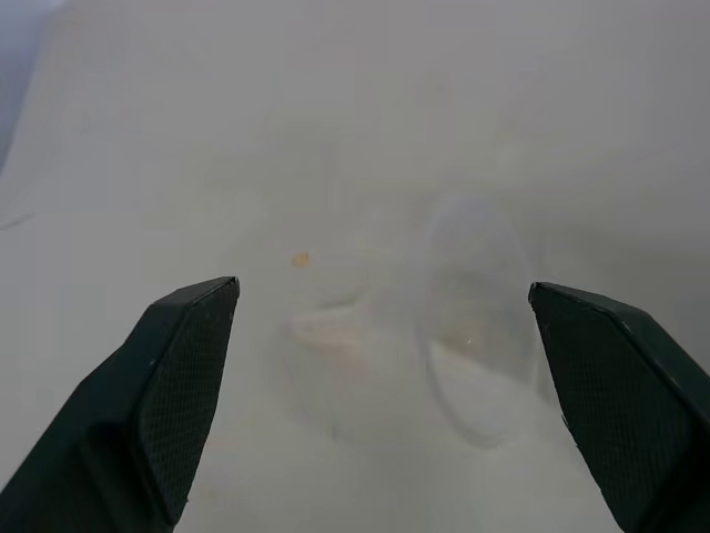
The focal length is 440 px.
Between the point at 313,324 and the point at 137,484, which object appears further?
the point at 313,324

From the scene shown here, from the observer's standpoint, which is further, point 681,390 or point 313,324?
point 313,324

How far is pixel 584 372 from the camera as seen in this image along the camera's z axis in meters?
0.078

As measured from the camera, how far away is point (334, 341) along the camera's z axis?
0.508 feet

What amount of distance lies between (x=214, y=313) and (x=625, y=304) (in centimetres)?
7.6

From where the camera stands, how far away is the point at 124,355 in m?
0.063

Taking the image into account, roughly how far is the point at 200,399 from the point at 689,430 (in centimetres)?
7.4

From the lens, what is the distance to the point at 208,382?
3.13 inches

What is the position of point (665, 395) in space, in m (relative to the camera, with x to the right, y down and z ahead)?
(0.043, 0.018, 0.059)

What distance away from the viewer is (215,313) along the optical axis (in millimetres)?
85

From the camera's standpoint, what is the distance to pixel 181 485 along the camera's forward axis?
0.068 m

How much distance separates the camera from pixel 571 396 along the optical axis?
8.2cm

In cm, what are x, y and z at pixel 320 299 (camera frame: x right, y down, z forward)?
(-1.3, 1.3, 16.8)

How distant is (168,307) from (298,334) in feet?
0.297

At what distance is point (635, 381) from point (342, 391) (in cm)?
9.2

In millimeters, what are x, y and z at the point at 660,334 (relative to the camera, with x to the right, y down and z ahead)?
(48, 11, 67)

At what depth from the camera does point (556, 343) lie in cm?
9.0

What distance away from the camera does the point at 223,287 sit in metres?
0.091
